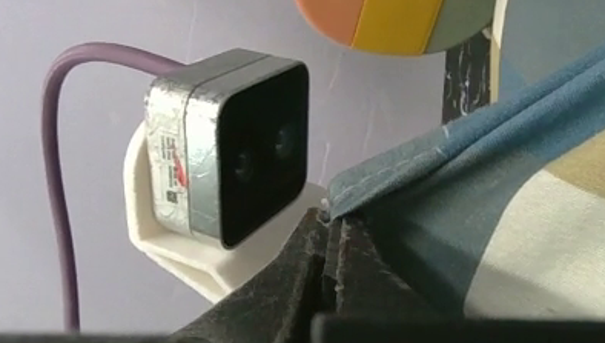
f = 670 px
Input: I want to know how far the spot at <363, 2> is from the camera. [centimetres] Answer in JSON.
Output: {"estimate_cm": 64.1}
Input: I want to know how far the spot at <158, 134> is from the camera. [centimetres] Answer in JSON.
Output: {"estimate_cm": 17.4}
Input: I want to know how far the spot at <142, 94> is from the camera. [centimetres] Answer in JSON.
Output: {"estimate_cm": 82.2}
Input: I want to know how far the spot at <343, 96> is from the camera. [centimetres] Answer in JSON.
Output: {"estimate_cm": 87.6}
